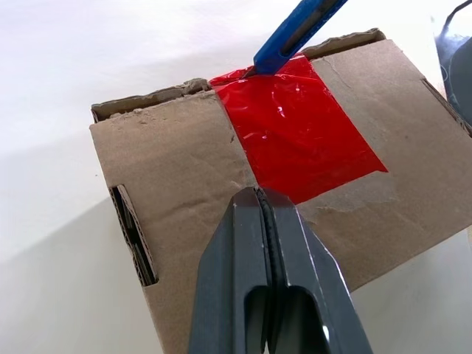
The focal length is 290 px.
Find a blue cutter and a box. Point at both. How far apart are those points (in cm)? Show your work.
Blue cutter: at (295, 33), depth ≈ 11.1 cm
Box: at (346, 228), depth ≈ 10.5 cm
Difference in the image plane ≈ 7.7 cm
Depth difference = 11.1 - 10.5 = 0.6 cm
Distance = sqrt(difference in the image plane^2 + depth difference^2) = sqrt(7.7^2 + 0.6^2) = 7.7 cm
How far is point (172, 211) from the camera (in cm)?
10.2
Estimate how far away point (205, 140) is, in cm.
11.6
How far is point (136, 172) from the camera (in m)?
0.108
